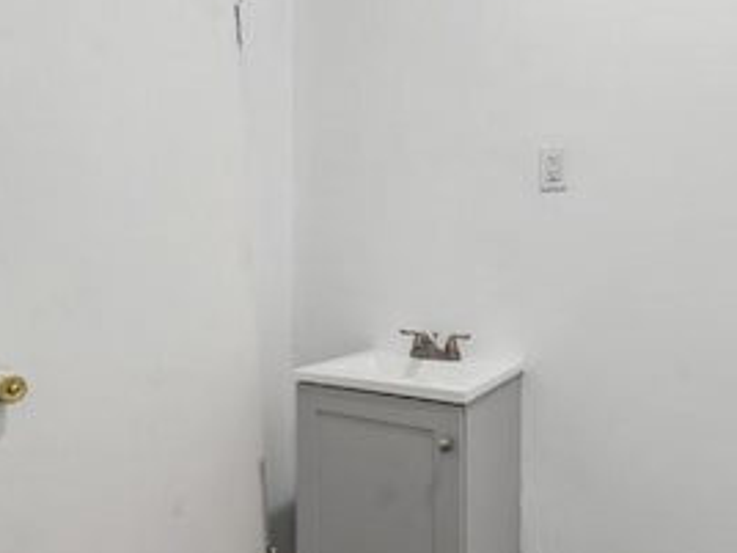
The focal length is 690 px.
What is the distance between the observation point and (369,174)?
2.00 metres

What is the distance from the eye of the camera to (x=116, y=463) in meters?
1.46

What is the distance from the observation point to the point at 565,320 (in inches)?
68.0

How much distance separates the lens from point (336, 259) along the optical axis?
6.85 ft

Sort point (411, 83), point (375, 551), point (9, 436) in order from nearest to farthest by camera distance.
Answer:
point (9, 436), point (375, 551), point (411, 83)

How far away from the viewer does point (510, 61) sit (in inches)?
69.5

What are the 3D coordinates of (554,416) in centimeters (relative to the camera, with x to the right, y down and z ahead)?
(46, 34, 176)

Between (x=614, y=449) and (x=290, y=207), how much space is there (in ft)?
3.78

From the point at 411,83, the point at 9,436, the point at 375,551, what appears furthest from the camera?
the point at 411,83

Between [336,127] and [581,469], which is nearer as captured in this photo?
[581,469]

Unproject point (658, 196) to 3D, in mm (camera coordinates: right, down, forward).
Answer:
(664, -190, 1596)

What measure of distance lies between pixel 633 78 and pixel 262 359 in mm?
1258

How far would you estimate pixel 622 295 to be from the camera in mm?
1652

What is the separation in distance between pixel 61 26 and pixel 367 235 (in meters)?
0.99

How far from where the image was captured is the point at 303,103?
2.13 metres

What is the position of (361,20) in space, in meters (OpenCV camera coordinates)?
(-0.02, -0.77, 1.99)

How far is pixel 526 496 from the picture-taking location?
5.93 ft

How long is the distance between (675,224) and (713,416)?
0.43 m

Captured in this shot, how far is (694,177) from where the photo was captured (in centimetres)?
155

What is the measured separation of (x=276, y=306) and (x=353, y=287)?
10.0 inches

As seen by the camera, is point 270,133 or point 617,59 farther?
point 270,133

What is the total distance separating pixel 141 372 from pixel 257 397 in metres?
0.41
